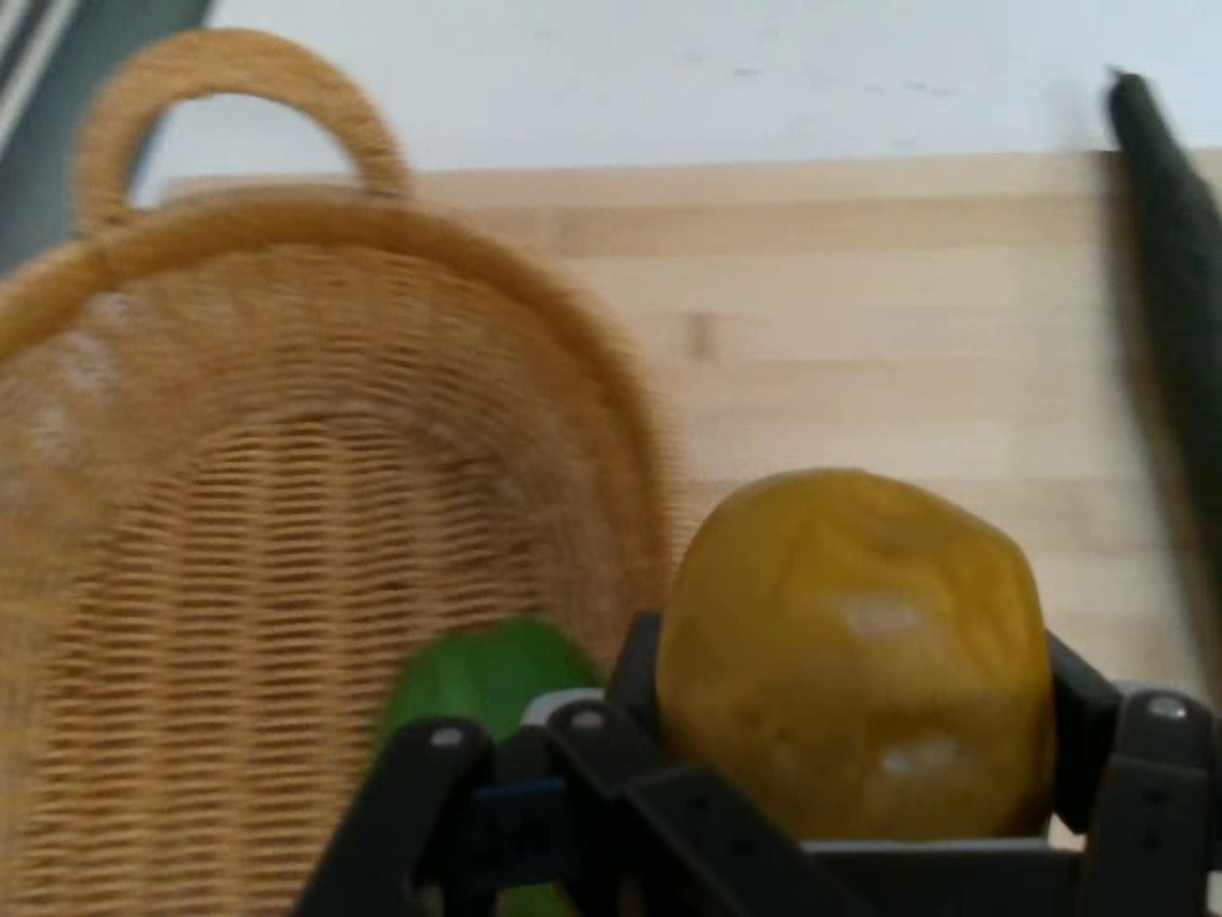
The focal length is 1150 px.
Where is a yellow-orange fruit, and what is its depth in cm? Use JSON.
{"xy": [852, 654], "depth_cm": 13.5}
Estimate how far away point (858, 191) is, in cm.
46.5
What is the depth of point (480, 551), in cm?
39.7
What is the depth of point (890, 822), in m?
0.132
